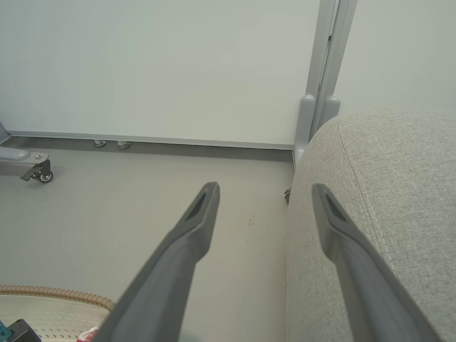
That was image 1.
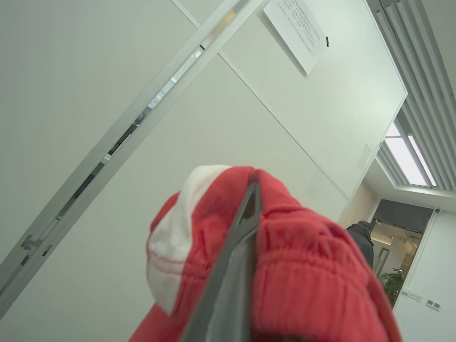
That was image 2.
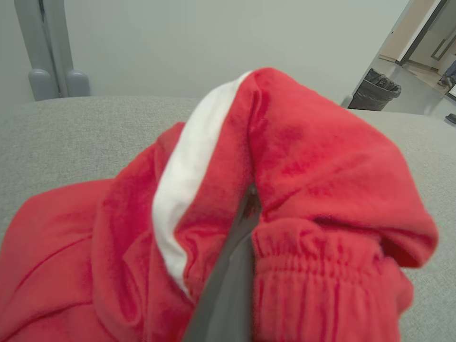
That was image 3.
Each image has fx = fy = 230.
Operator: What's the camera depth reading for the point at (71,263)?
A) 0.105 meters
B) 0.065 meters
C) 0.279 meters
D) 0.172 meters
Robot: A
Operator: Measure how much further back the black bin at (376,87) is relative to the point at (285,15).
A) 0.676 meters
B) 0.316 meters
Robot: B
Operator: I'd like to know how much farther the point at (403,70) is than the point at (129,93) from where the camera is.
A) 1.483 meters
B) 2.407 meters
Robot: B
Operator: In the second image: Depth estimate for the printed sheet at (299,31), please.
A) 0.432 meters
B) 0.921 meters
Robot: B
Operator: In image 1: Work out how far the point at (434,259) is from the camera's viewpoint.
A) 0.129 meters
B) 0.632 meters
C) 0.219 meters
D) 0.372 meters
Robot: A
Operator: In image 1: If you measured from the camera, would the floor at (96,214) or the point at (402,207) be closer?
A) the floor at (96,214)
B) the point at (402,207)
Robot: B
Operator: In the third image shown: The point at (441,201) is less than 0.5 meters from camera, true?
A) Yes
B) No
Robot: A
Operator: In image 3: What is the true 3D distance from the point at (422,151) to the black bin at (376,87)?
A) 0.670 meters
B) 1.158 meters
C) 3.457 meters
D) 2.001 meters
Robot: A
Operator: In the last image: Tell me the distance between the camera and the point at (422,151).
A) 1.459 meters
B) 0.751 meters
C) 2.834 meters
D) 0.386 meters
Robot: D
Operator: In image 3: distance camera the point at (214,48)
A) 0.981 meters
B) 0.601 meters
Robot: B
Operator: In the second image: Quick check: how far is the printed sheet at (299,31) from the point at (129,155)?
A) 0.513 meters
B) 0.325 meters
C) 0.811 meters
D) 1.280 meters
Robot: C
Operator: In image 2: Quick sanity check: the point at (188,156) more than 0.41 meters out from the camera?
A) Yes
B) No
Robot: A
